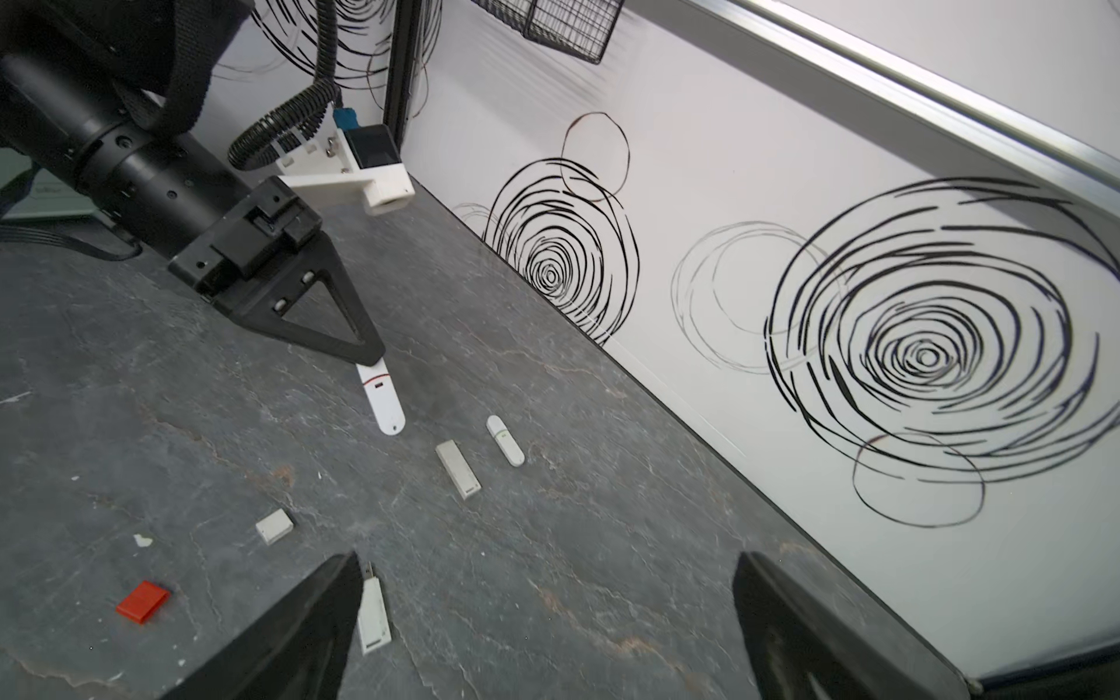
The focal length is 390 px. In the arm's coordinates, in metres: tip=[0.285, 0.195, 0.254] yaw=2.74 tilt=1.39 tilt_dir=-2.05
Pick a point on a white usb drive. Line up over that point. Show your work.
White usb drive: pixel (496, 426)
Going straight down, the gripper lands: below the image
Gap right in the image: about 0.025 m
Gap up in the image: about 0.245 m
Image right, in the arm's axes = (cos(yaw), sin(yaw)) = (cos(2.74), sin(2.74)) = (-0.920, 0.391)
Image up, in the arm's axes = (-sin(yaw), cos(yaw)) = (-0.391, -0.920)
Move = gap right * image right + gap up * image up = 0.025 * (-0.920, 0.391) + 0.245 * (-0.391, -0.920) = (-0.119, -0.216) m
New position = tip + move = (0.285, 0.195) + (-0.119, -0.216) = (0.166, -0.021) m
Distance to move = sqrt((-0.119)^2 + (-0.216)^2) = 0.247 m
Lined up before moving (within 0.02 m)? 0.247 >= 0.02, so no
